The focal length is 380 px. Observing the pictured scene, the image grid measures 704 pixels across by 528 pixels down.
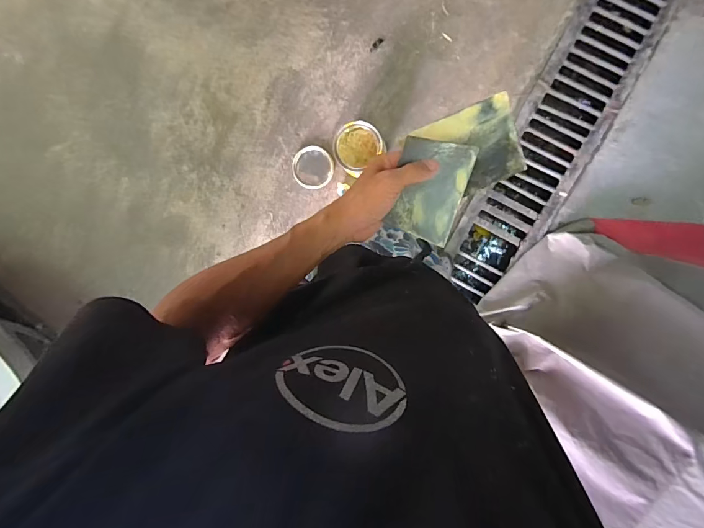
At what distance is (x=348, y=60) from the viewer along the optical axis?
1.342m

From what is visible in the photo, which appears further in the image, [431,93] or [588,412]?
[431,93]

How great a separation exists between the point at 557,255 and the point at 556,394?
0.481m

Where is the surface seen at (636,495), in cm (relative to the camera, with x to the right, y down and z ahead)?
(59.7, 48.3, 76.9)

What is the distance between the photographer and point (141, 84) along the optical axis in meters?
1.409

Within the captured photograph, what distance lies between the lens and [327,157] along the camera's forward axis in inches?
54.99

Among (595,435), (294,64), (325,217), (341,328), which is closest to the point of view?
(341,328)

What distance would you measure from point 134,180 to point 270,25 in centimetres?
74.6

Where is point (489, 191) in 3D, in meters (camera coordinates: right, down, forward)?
(0.518, -0.271, 1.392)

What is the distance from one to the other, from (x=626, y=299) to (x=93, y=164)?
1855mm

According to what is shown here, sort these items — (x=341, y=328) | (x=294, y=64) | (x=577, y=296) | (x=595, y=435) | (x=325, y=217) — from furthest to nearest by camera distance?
(x=294, y=64) > (x=577, y=296) > (x=595, y=435) > (x=325, y=217) > (x=341, y=328)

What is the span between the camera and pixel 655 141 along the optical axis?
51.20 inches

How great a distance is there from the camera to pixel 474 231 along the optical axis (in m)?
1.449

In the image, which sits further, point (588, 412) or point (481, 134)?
point (588, 412)

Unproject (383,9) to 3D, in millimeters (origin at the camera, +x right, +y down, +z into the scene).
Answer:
(115, -895, 1323)

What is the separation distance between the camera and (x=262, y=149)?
1414 millimetres

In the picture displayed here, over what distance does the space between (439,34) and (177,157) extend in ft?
3.391

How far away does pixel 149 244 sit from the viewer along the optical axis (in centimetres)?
144.6

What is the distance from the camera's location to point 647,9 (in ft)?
4.151

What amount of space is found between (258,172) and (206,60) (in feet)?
1.428

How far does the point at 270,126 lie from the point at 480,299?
3.296 ft

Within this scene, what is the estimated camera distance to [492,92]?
1.327m

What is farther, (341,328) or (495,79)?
(495,79)
